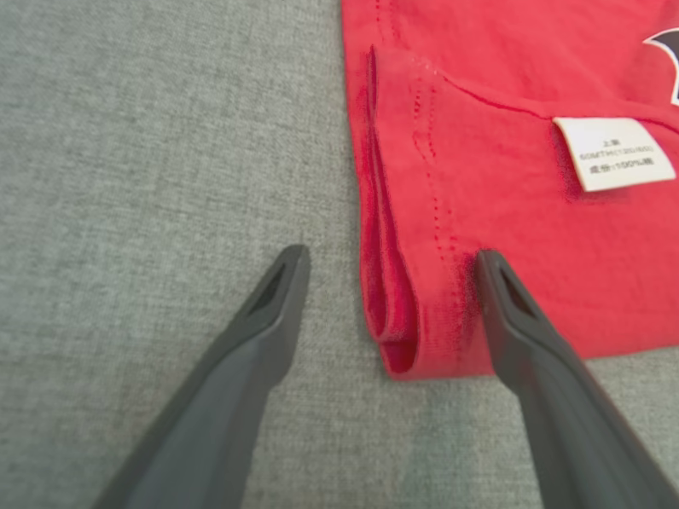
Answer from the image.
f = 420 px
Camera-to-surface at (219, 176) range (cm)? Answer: 9.8 cm
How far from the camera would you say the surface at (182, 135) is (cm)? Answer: 9.9 cm
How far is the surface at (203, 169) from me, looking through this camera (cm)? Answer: 9.7 cm
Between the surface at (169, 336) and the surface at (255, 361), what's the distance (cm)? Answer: 2.3 cm
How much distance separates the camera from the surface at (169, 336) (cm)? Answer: 8.6 cm
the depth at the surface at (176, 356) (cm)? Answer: 8.5 cm
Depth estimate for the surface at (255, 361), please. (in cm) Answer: 7.4 cm
